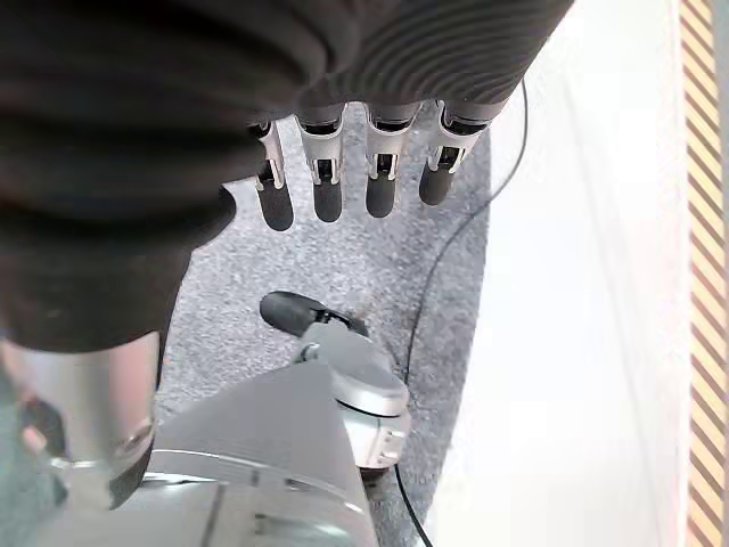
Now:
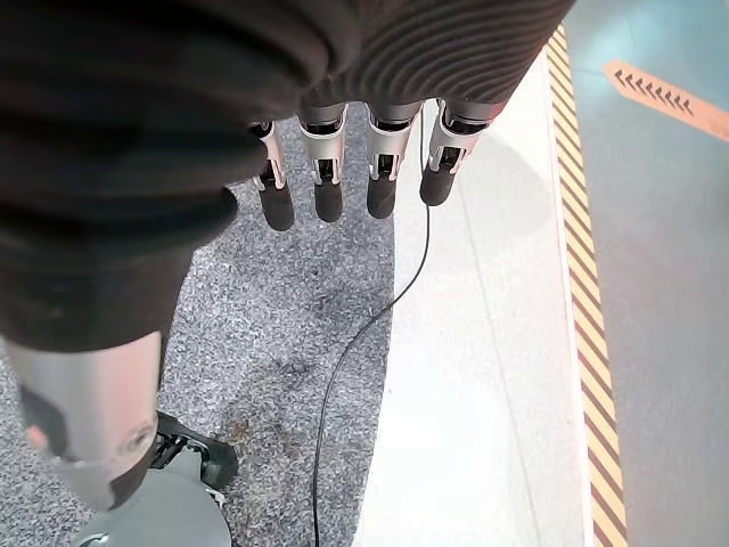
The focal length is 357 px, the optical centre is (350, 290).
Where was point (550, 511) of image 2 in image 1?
[617, 361]
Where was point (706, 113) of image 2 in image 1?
out of view
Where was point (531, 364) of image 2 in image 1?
[609, 238]
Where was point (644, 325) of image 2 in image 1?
out of view
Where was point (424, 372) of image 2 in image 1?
[503, 251]
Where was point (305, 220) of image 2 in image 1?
hidden
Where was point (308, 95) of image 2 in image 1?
on the gripper
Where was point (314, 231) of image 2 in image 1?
hidden
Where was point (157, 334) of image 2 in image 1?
on the gripper
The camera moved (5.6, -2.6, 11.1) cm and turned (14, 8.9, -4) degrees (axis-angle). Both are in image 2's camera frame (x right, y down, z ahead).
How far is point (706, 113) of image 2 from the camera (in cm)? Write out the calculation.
Match in image 1: out of view, so can't triangulate
Depth: about 122.7 cm
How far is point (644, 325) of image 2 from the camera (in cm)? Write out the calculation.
Match in image 1: out of view, so can't triangulate
Depth: about 81.8 cm
